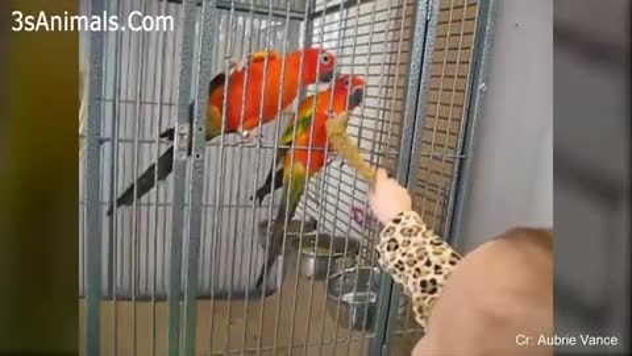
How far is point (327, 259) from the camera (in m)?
0.76
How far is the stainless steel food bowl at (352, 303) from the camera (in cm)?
76.6
